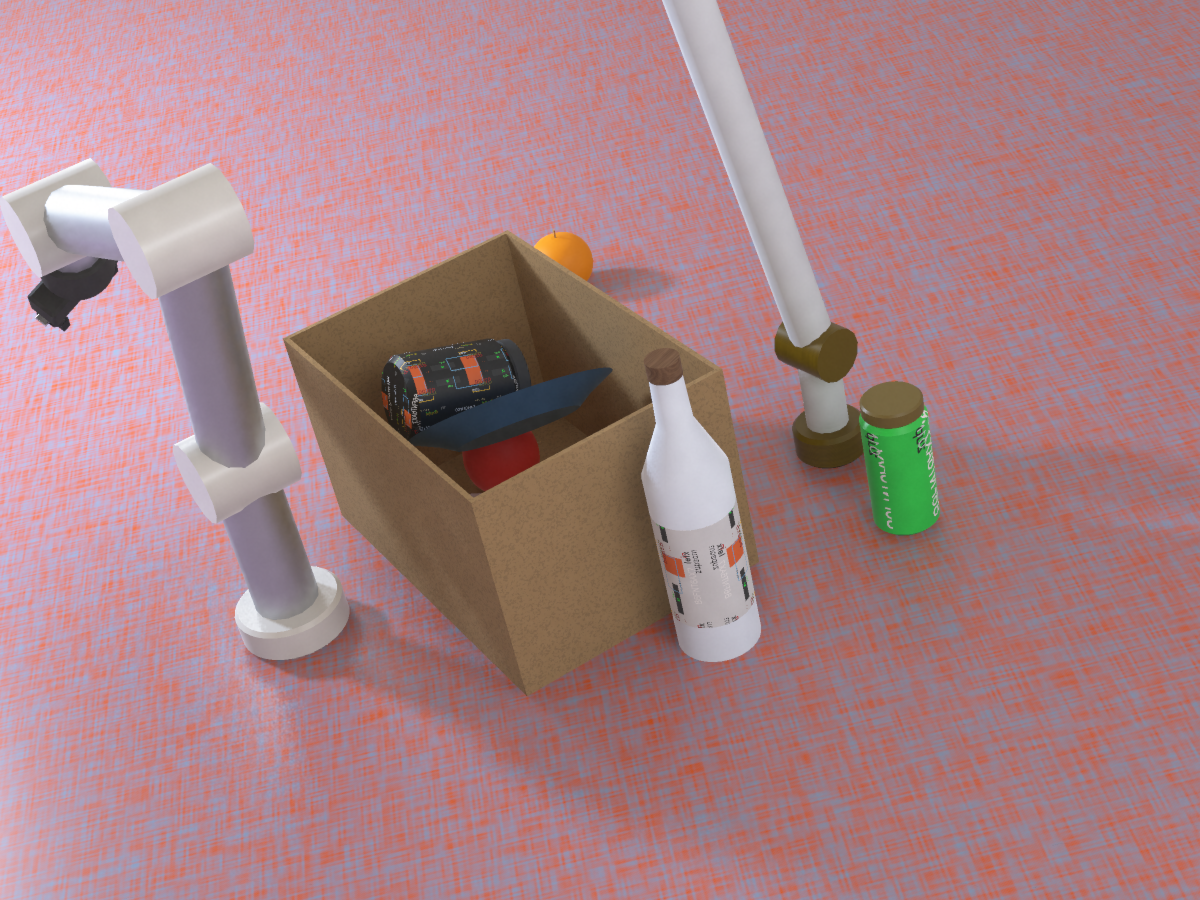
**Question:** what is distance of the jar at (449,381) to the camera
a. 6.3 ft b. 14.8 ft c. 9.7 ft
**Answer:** a

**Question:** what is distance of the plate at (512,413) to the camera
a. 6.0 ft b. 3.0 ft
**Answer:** a

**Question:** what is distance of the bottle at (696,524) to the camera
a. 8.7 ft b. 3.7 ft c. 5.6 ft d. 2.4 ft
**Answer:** c

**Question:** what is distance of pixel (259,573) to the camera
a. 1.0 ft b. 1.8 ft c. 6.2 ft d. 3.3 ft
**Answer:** c

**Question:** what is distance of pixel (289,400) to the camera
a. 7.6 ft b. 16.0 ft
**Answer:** a

